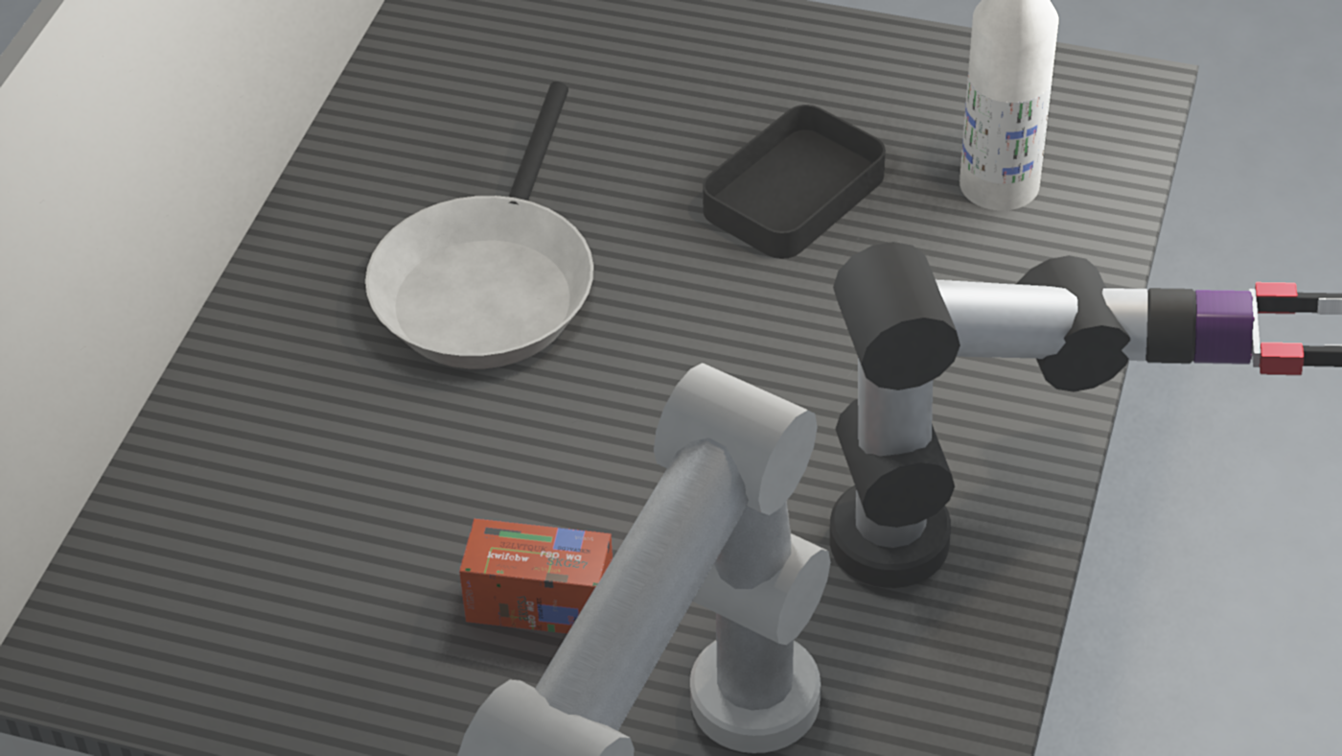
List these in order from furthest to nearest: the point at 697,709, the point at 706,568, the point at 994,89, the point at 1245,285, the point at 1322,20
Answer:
the point at 1322,20, the point at 1245,285, the point at 994,89, the point at 697,709, the point at 706,568

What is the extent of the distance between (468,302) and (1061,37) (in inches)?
67.61

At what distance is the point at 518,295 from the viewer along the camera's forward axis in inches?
105.61

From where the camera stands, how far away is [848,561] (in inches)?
94.44

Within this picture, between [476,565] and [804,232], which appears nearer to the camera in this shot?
[476,565]

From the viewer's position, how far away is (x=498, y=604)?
236.0 centimetres

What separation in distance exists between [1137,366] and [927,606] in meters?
1.29

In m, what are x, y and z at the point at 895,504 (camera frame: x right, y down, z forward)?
(0.208, 0.116, 2.323)

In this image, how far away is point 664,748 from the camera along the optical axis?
7.494ft

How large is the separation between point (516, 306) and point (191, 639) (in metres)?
0.52

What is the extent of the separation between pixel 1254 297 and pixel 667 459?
70.2 centimetres

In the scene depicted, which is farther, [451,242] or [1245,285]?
[1245,285]

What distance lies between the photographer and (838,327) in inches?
104.07

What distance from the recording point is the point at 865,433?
2297mm

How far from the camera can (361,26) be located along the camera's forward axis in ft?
9.79

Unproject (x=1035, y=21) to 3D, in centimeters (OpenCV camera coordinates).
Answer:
(37.5, -36.6, 258.6)

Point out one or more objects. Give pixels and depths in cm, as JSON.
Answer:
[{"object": "box", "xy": [530, 574], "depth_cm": 232.8}]

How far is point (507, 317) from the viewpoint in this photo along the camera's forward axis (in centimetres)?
266.0
